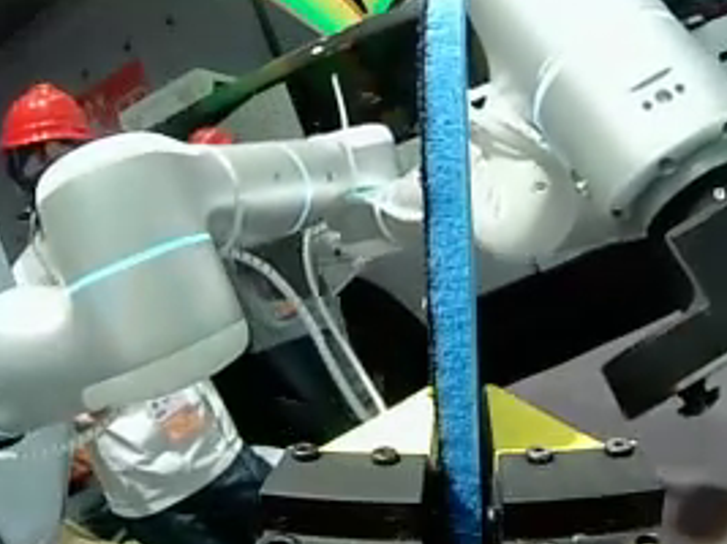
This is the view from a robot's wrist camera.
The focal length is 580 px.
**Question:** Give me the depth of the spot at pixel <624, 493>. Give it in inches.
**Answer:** 3.0

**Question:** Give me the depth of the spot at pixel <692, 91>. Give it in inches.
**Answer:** 8.4

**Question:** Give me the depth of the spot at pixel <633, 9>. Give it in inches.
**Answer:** 9.3

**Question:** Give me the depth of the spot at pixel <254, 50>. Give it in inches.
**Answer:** 248.2

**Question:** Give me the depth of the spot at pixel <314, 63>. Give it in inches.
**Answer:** 107.0

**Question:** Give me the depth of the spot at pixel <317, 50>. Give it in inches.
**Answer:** 106.8

